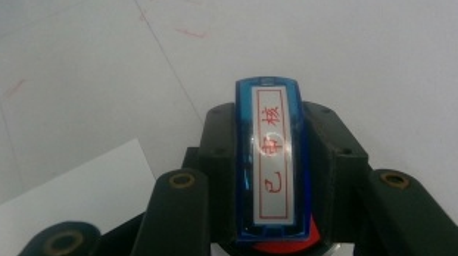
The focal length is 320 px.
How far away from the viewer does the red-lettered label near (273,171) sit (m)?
0.086 m
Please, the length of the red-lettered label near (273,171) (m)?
0.039 m
